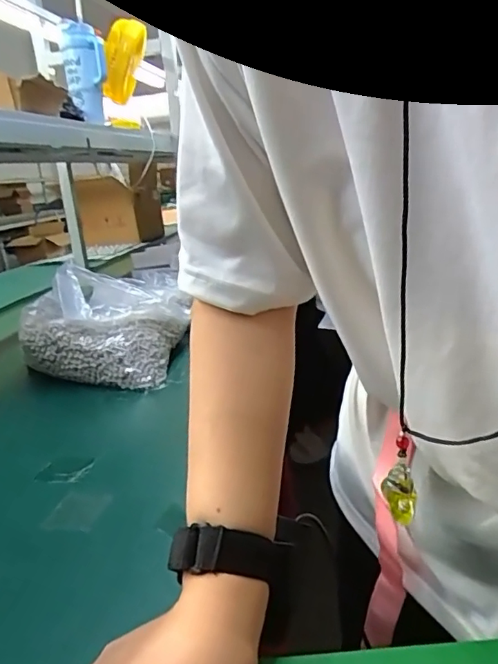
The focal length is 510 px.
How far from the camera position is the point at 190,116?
314 millimetres

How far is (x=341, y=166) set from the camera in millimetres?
245

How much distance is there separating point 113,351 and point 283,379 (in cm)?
53.9

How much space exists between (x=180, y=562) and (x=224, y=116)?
0.250m

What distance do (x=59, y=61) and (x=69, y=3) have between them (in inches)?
7.37

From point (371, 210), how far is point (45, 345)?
71.1 centimetres

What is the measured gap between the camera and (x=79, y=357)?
0.818 metres

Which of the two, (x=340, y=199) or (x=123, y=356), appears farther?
(x=123, y=356)

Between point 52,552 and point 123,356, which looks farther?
point 123,356

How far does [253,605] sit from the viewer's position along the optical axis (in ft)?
0.870

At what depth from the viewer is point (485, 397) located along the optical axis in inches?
8.53

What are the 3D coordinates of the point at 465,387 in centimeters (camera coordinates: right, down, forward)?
(9.4, 2.4, 22.1)

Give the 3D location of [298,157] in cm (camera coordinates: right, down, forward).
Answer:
(2.4, -8.4, 24.6)

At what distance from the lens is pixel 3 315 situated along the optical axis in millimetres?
1430

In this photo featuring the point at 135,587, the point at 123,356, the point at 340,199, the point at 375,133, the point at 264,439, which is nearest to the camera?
the point at 375,133

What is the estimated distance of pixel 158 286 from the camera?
117.2 centimetres

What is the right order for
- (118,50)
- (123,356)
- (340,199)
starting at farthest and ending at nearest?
(118,50)
(123,356)
(340,199)

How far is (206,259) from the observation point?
0.330m

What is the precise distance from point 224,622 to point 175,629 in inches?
0.95

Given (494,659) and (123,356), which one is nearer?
(494,659)

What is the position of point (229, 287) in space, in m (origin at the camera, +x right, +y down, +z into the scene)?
(-0.012, -0.028, 0.326)

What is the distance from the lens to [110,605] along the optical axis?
2.079 ft

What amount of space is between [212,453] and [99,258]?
1.936m
